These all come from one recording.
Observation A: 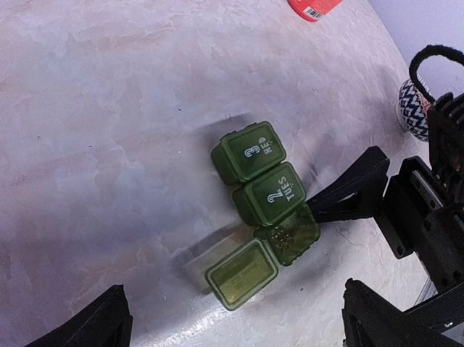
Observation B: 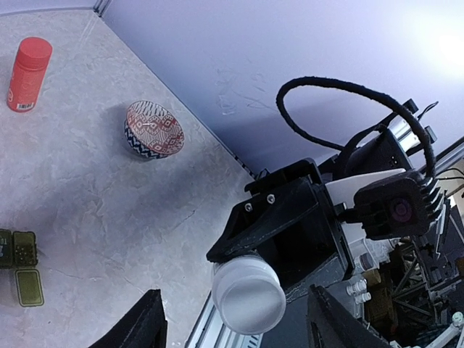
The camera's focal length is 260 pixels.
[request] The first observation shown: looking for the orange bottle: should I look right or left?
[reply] Right.
